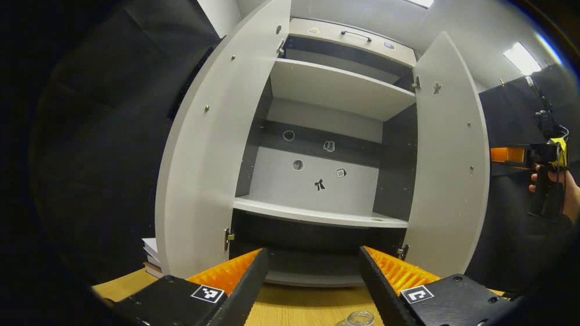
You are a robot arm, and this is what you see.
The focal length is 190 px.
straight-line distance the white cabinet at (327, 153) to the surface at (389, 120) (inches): 11.7
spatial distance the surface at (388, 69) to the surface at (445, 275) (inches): 29.9
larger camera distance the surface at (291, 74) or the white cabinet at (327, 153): white cabinet at (327, 153)
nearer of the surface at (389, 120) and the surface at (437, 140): surface at (437, 140)
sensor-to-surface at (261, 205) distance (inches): 17.0
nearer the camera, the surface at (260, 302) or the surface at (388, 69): surface at (260, 302)
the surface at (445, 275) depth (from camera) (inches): 7.9
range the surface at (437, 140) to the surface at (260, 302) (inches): 27.1
